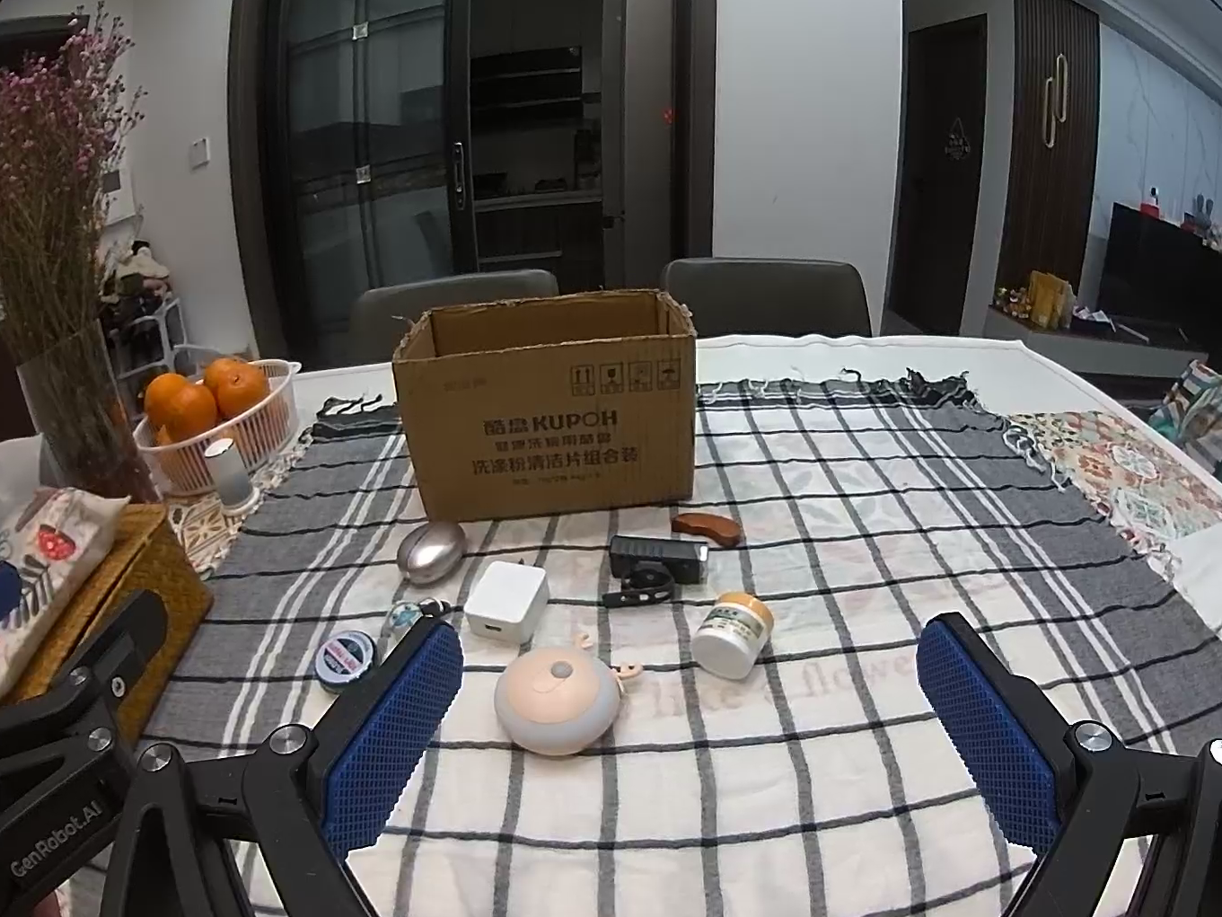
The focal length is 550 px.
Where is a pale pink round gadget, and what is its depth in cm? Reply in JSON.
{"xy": [558, 700], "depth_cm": 26.8}
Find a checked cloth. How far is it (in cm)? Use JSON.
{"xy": [857, 525], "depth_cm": 44.9}
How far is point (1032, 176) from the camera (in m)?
2.188
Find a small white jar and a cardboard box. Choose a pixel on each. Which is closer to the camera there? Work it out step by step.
Small white jar: at (732, 633), depth ≈ 30.4 cm
Cardboard box: at (545, 416), depth ≈ 40.3 cm
Comparison: 30.4 < 40.3
Answer: small white jar
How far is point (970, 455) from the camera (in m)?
0.549
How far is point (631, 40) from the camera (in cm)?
139.1
